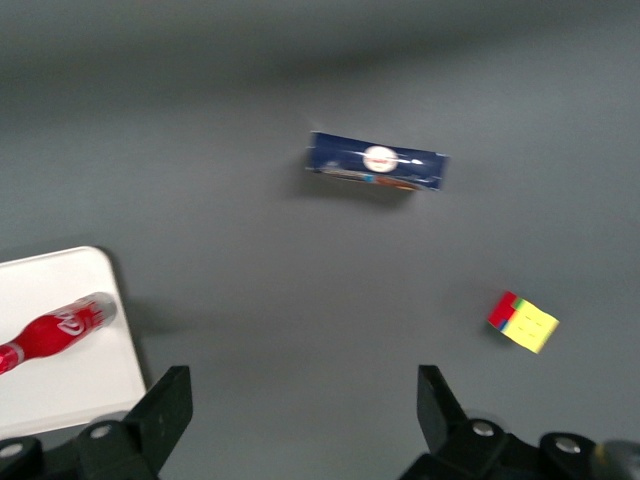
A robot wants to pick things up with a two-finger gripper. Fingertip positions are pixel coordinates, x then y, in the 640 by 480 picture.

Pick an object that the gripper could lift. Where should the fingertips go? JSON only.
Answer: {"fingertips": [[499, 342], [534, 294]]}

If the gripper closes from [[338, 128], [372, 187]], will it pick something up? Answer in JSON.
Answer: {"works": true}

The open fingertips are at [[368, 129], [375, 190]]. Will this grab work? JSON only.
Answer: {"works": true}

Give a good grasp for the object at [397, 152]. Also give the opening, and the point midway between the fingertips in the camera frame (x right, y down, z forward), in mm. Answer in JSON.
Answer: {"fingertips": [[370, 185], [379, 137]], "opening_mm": 56, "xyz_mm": [59, -92, 454]}

